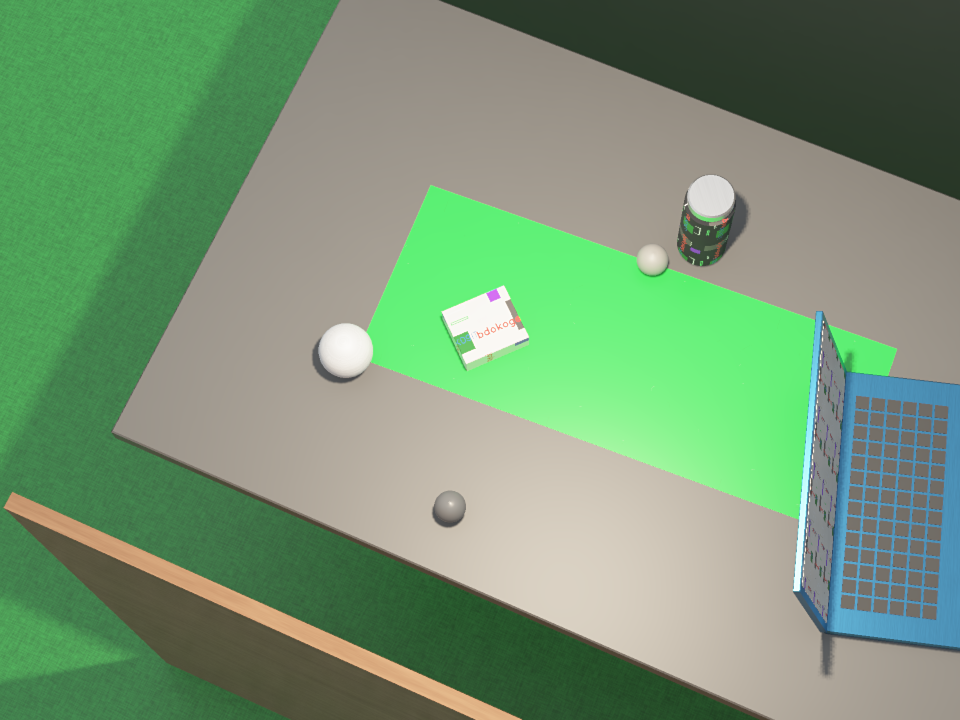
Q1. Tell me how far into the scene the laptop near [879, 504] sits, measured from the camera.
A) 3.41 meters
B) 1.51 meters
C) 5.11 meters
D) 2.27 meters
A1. D

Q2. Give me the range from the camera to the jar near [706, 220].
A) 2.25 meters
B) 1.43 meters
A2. A

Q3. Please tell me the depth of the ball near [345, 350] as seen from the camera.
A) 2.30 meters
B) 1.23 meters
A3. A

